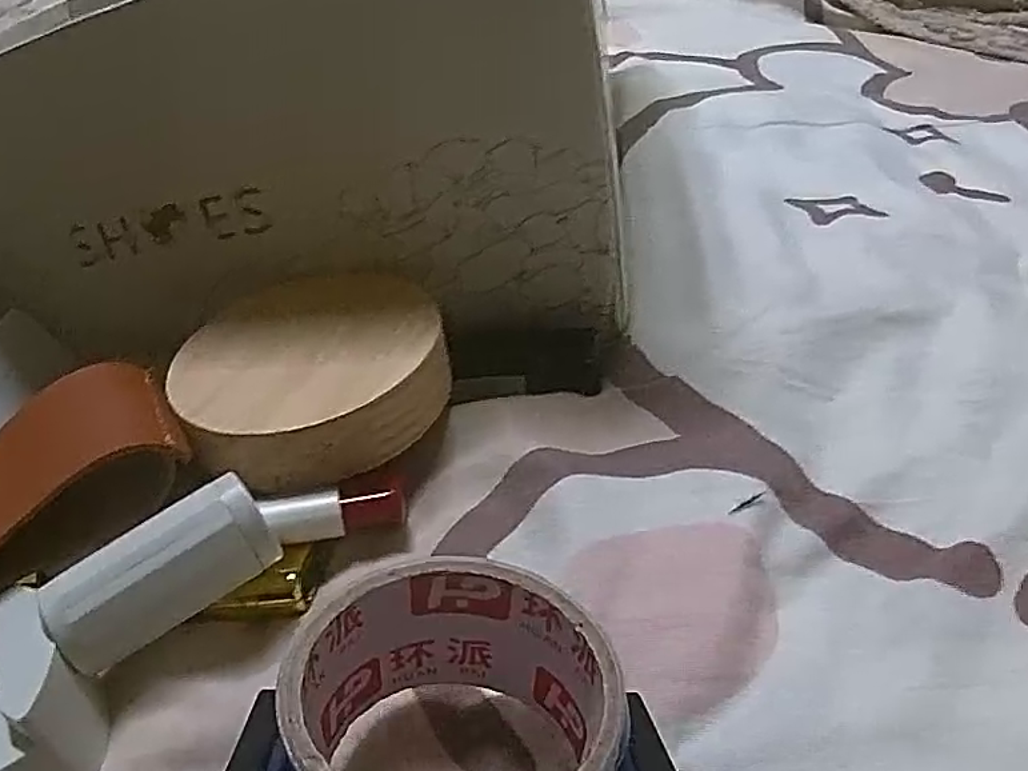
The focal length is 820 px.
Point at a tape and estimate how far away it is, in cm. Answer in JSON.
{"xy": [426, 619], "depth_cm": 11.9}
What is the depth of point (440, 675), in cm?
13.1
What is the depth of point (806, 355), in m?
0.181
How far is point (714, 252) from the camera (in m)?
0.226
